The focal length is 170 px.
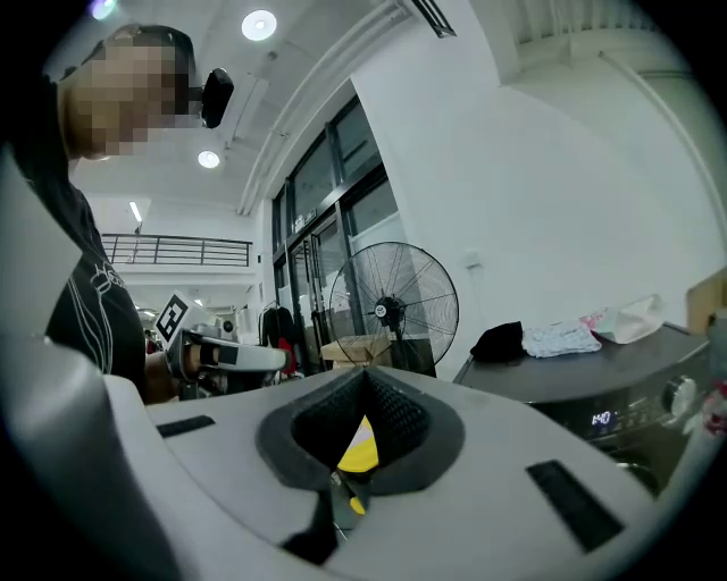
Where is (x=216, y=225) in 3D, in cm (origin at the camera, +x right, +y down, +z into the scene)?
(-473.8, -198.4, 428.6)

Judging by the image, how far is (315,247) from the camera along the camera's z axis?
281.1 centimetres

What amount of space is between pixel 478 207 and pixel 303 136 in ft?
13.158

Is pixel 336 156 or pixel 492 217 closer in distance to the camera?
pixel 492 217

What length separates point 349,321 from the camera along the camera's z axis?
2194mm

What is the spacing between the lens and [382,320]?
3.347 ft

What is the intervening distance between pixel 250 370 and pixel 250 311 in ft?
18.654

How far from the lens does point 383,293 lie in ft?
3.475

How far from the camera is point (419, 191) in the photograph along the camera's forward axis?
113.9 centimetres

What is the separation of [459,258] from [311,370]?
3018 mm

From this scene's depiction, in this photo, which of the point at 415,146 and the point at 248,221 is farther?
the point at 248,221

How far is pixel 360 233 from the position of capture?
213.4 centimetres

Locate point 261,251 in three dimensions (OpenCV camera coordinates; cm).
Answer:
(-280.9, -98.1, 422.5)

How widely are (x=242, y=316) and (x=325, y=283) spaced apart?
379.5cm

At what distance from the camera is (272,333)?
284.9 centimetres

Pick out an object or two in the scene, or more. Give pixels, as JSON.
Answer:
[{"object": "machine", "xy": [592, 390]}]

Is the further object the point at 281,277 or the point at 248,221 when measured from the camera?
the point at 248,221

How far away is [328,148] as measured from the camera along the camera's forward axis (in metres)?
2.641
